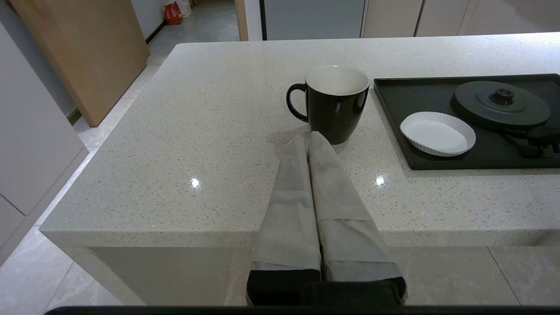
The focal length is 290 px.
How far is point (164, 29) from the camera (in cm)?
364.7
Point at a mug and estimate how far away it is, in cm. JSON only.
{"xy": [335, 103], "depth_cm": 38.4}
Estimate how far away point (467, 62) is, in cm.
64.8
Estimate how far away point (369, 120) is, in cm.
49.5
